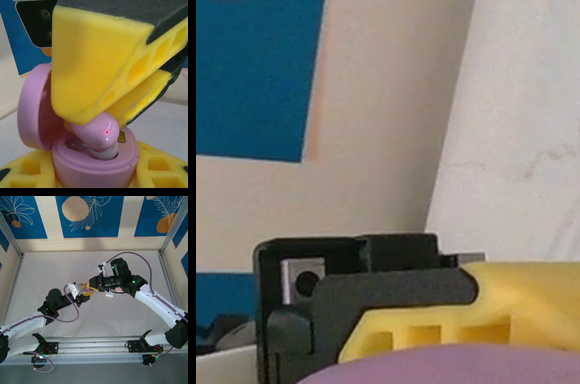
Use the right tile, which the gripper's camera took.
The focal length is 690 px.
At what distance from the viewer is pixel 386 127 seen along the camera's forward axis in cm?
72.8

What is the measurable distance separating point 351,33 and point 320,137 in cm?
10.7

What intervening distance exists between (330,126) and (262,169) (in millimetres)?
81

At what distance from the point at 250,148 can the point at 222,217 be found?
0.08 meters

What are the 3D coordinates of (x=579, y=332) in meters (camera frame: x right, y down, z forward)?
(0.027, 0.020, 0.095)

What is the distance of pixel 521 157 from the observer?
0.57 meters

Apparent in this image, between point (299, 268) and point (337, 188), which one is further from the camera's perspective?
point (337, 188)

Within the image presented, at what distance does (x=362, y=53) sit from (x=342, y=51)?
2.0 cm

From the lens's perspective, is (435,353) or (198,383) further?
(198,383)

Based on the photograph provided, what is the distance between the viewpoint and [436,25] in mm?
712

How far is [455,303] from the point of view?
0.356 feet

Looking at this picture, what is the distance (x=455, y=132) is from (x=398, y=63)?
9.8cm

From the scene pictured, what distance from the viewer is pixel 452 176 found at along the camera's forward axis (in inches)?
26.70

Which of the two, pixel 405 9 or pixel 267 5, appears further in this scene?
pixel 405 9

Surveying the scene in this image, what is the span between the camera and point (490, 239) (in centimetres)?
60.8

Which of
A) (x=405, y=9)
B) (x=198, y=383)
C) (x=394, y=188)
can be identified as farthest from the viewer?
(x=394, y=188)

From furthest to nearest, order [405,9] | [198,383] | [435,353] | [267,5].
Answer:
1. [405,9]
2. [267,5]
3. [198,383]
4. [435,353]

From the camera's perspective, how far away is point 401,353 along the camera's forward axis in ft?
0.30

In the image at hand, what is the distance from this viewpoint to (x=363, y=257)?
16.3cm

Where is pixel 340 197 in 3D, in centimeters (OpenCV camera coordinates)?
(-4.9, 0.6, 73.4)

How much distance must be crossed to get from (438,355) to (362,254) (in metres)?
0.08

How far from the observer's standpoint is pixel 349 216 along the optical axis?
744 millimetres

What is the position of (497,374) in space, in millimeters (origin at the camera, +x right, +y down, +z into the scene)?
(13, 21, 79)
